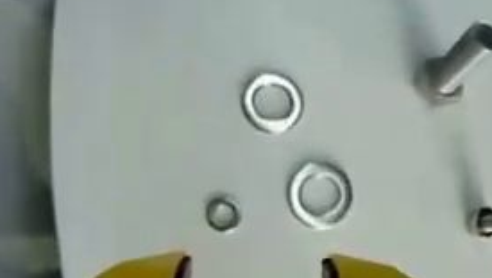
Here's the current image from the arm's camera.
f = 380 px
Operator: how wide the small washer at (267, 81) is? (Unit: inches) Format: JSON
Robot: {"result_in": 1.4}
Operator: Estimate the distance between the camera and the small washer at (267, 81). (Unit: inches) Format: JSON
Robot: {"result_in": 8.7}
